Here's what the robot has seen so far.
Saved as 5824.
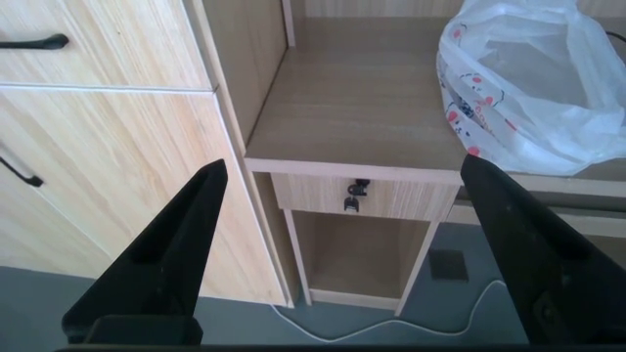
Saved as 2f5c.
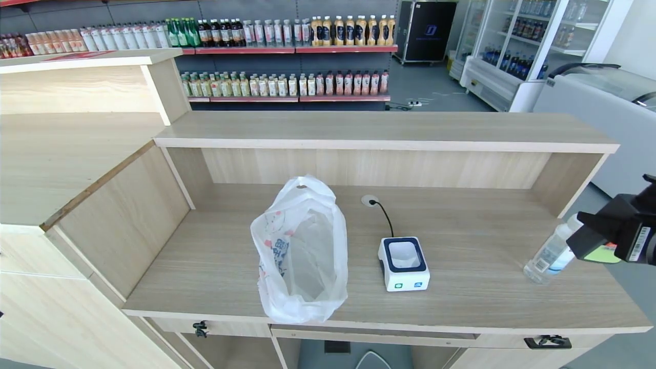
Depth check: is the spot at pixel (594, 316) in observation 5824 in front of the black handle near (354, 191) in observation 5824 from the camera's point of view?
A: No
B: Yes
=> B
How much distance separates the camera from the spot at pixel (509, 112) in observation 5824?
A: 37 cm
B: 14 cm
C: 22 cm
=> A
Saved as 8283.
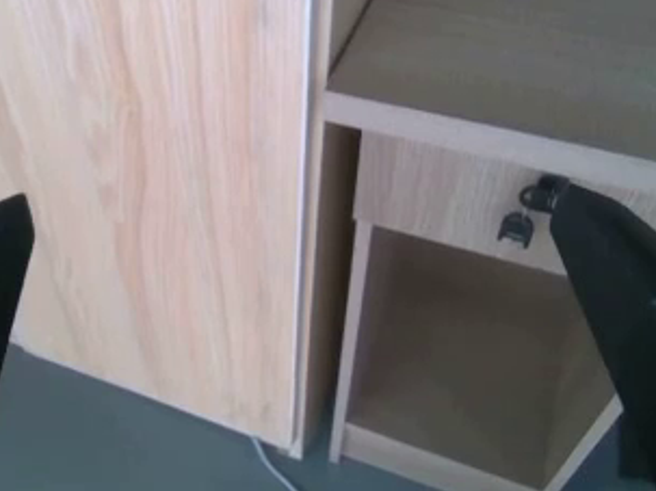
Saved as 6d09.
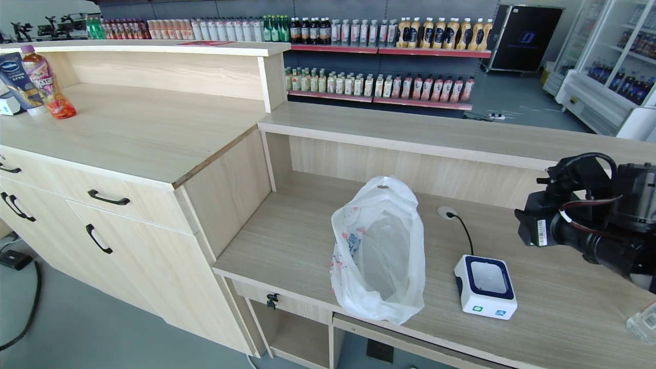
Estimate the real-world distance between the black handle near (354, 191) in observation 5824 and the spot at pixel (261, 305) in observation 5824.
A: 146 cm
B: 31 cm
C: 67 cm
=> C
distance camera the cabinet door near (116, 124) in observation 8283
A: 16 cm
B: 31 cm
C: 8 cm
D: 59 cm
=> D
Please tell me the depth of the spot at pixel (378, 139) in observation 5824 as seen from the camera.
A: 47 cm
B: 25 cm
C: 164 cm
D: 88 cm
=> A
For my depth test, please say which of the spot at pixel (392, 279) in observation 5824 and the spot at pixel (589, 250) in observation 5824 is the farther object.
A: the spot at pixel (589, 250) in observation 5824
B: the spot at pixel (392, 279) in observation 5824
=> B
